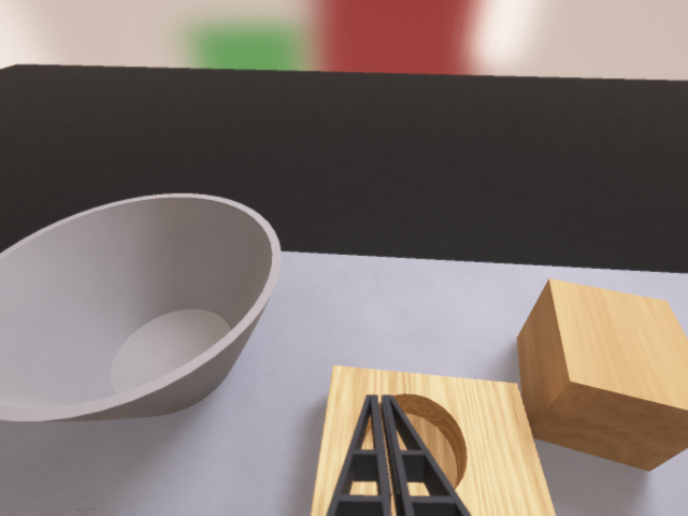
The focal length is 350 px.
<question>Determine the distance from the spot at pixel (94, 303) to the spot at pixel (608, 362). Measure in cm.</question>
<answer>25.6</answer>
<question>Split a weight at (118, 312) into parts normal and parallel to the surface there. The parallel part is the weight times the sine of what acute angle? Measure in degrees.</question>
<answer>63</answer>
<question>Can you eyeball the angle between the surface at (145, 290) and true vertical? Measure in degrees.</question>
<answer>27</answer>
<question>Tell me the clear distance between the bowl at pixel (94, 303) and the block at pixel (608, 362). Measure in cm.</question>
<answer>12.5</answer>
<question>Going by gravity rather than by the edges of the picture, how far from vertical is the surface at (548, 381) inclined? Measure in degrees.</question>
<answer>0</answer>
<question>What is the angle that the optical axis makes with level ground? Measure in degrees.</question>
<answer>41</answer>
